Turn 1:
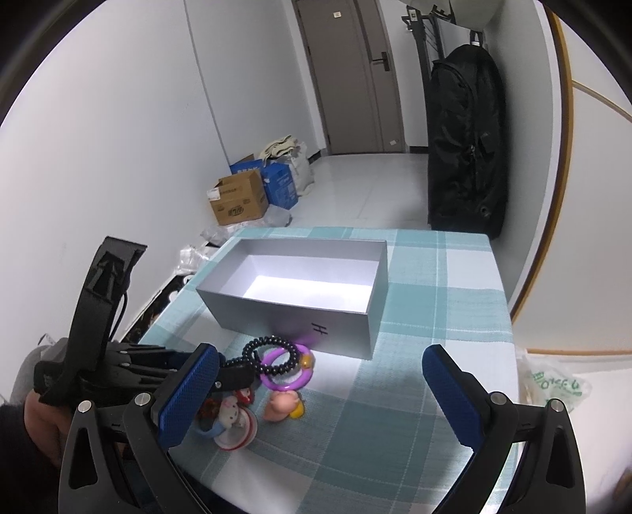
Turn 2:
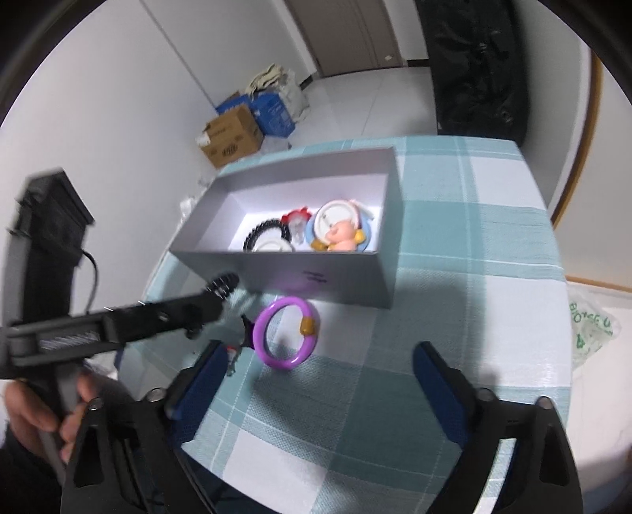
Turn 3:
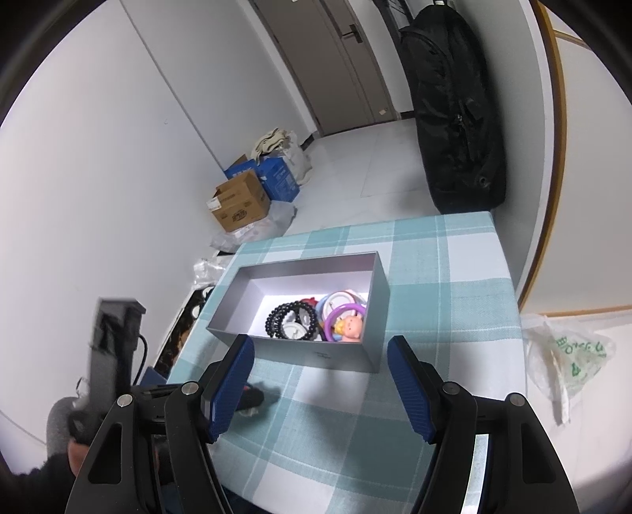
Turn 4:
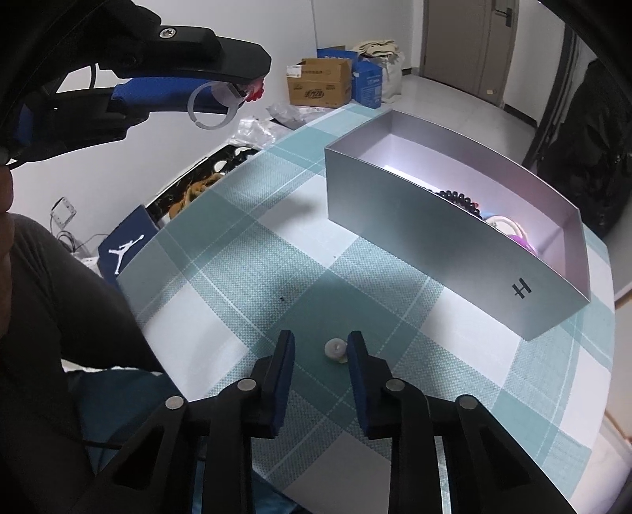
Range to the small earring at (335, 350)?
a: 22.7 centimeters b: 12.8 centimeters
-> b
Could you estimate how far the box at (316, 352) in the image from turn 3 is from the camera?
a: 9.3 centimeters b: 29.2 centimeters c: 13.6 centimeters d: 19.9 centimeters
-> d
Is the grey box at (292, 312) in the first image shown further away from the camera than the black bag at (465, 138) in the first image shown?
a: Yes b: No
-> b
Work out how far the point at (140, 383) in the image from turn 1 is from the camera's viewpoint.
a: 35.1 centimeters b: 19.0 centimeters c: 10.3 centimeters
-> c
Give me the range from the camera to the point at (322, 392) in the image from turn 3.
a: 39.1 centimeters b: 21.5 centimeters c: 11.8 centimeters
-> b
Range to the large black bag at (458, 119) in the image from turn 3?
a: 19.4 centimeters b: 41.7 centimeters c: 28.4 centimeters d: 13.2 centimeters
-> c
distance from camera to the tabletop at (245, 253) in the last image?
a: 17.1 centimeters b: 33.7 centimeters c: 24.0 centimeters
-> a
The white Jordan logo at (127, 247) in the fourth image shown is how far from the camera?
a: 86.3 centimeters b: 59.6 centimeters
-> b
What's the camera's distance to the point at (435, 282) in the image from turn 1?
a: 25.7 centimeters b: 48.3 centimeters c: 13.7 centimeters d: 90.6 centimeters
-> a
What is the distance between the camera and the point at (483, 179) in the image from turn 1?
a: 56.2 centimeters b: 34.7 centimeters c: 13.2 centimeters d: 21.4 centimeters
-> b
